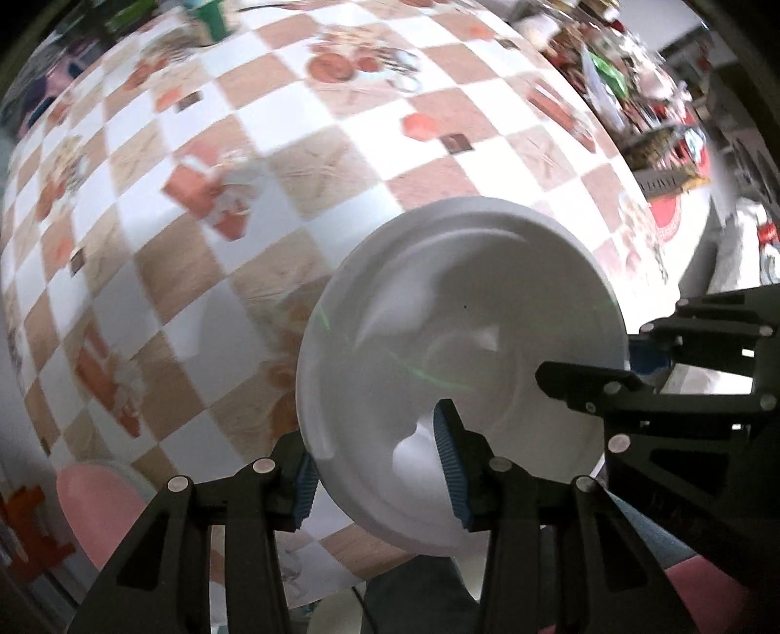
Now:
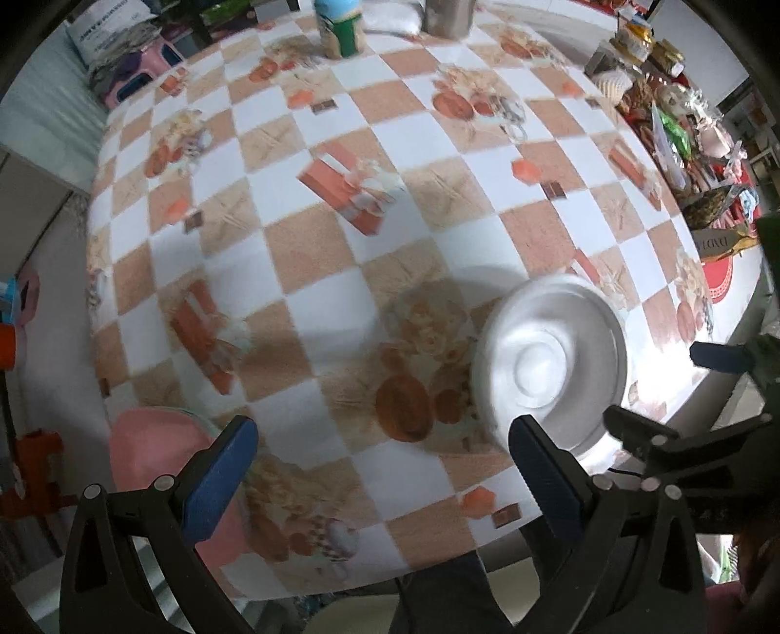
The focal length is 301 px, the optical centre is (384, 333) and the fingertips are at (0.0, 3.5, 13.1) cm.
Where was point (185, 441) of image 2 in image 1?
[115, 492]
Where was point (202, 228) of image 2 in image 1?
[85, 266]
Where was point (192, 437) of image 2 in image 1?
[120, 487]
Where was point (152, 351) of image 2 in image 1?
[70, 404]
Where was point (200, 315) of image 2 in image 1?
[97, 359]
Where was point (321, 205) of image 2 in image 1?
[184, 216]
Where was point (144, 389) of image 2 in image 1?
[74, 442]
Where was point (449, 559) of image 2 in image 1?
[399, 566]
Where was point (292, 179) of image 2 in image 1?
[156, 192]
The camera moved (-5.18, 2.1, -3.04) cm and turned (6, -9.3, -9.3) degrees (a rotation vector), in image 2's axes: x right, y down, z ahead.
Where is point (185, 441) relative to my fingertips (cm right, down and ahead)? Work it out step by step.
Same point in image 1: (115, 492)
Lens distortion: too large to triangulate
Depth ≈ 19.8 cm
Right of the camera ≈ -16.5 cm
Down from the camera ≈ 9.0 cm
From the fingertips = (right, down, depth) - fingertips = (-16.5, 9.0, 19.8) - (0.0, 3.5, 13.1) = (-16.5, 5.5, 6.7) cm
If I closed now, would that point be between the fingertips? no
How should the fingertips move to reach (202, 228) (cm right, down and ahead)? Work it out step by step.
Same point in image 1: (85, 266)
Lens distortion: too large to triangulate
Depth ≈ 24.2 cm
Right of the camera ≈ -17.7 cm
Down from the camera ≈ -10.2 cm
From the fingertips = (right, down, depth) - fingertips = (-17.7, -10.2, 24.2) - (0.0, 3.5, 13.1) = (-17.7, -13.7, 11.1) cm
If I closed now, would that point be between the fingertips? no
